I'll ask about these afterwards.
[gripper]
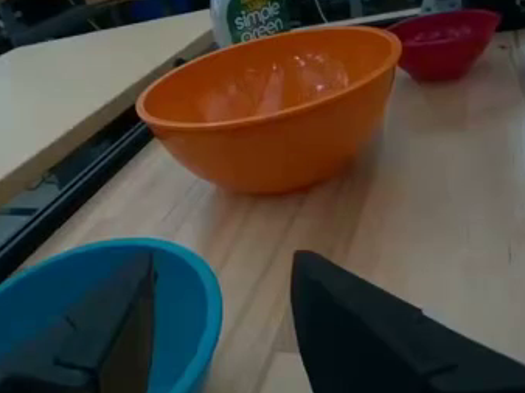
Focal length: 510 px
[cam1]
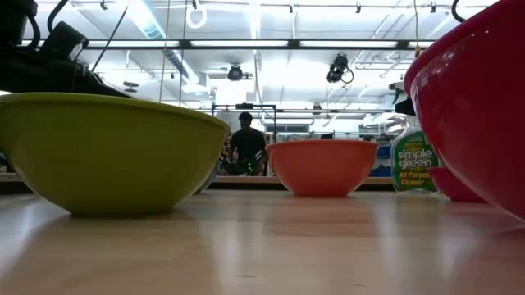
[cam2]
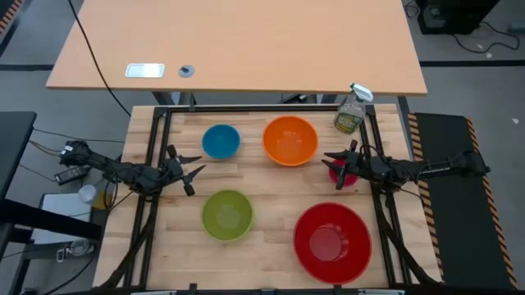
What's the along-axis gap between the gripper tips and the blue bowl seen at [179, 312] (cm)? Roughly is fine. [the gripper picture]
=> approximately 14 cm
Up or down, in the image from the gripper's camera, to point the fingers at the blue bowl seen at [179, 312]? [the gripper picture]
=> down
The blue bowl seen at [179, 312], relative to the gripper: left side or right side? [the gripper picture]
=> left
